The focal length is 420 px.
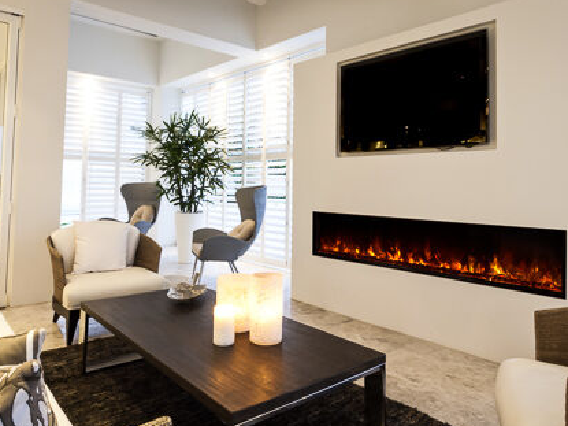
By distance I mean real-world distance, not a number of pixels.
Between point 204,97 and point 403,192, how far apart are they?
16.2 ft

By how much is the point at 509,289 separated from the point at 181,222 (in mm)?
4447

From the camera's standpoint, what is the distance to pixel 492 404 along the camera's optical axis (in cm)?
197

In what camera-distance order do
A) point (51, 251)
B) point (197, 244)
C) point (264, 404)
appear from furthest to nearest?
point (197, 244), point (51, 251), point (264, 404)

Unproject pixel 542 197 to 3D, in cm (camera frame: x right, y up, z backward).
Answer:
(151, 9, -235)

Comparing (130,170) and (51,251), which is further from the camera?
(130,170)

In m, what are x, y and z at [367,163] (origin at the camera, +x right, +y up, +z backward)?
(0.68, 0.40, -3.36)

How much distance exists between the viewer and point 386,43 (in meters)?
3.24

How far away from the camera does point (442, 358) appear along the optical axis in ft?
8.47

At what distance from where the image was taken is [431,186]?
290cm

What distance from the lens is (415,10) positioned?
3.49m

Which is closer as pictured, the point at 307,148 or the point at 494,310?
the point at 494,310

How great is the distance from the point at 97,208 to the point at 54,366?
16.3 feet

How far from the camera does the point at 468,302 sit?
8.78ft

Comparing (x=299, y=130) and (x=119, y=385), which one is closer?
(x=119, y=385)

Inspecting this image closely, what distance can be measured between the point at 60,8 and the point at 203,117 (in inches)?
107

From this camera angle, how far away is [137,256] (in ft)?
10.9

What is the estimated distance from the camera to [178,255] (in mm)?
6006

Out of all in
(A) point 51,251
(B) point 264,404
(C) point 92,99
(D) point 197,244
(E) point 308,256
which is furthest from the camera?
(C) point 92,99

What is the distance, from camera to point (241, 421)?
3.95 ft

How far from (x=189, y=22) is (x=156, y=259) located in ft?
9.47

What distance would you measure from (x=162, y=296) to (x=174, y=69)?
17.7 feet

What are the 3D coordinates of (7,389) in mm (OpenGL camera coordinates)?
(-378, -242, -587)
